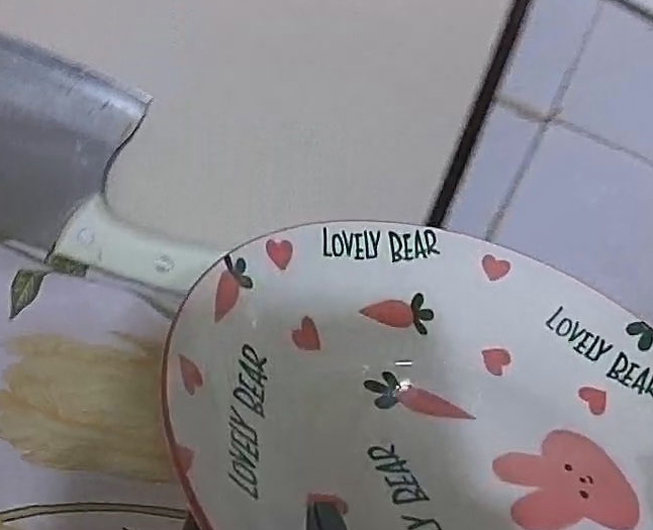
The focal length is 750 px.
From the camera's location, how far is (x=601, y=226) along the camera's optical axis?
422mm

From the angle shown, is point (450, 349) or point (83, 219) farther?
point (83, 219)

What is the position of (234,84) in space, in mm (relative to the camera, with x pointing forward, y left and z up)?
(349, 42, 86)

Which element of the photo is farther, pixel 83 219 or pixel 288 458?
pixel 83 219

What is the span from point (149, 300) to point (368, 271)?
0.14 metres

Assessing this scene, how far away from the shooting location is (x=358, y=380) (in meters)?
0.22

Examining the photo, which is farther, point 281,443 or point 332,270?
point 332,270

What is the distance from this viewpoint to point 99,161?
354 millimetres

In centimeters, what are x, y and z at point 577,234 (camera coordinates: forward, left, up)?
(42.6, -14.6, 2.0)

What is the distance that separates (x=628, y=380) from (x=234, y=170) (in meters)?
0.21

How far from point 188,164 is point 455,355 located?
0.581 feet

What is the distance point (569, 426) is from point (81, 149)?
0.25m

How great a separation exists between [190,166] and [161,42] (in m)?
0.06

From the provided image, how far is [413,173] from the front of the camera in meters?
0.36

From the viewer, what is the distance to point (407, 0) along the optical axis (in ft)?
1.09

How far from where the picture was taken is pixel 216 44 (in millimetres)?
342

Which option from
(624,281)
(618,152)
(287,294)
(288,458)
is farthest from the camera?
(624,281)

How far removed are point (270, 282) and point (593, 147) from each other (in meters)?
0.25

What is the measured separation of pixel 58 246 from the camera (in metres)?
0.35

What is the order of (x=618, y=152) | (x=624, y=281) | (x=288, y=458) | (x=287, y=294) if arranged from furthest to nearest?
(x=624, y=281), (x=618, y=152), (x=287, y=294), (x=288, y=458)

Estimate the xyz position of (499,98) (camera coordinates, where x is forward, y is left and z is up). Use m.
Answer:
(0.393, -0.093, 0.090)

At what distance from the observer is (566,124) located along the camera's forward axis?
39.6 centimetres

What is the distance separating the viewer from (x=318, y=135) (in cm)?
35.6
